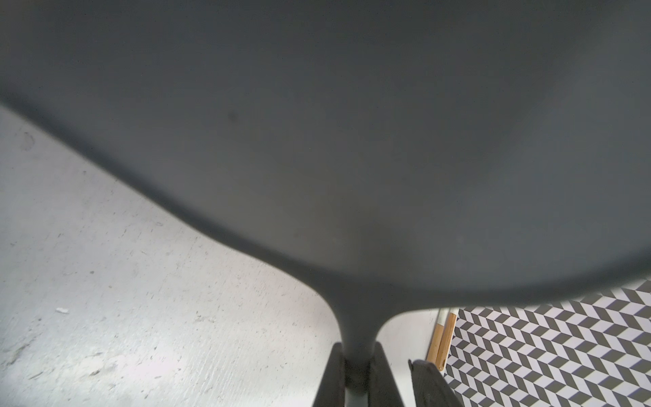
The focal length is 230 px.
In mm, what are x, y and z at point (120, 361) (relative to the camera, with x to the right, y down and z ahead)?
(-150, 89, 151)

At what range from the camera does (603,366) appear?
45.5 centimetres

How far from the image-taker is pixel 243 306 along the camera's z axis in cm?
20.8

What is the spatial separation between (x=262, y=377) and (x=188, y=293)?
0.115 metres

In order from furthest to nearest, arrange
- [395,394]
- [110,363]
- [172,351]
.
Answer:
[172,351] > [110,363] > [395,394]

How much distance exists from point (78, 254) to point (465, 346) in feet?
2.443

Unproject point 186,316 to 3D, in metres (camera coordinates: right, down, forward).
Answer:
(-0.123, 0.072, 0.176)

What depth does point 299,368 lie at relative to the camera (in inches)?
10.25

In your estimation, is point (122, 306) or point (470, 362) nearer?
point (122, 306)

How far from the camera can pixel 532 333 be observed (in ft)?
1.777

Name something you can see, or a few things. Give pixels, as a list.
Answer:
- spatula [352, 141]

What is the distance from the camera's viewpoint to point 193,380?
0.183 metres

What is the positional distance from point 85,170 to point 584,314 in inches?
31.75

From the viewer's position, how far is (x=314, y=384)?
0.279 meters

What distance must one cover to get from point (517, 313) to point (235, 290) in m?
0.671

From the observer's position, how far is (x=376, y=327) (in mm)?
85

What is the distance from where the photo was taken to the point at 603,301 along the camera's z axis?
48.8 centimetres

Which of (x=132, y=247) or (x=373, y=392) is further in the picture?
(x=132, y=247)
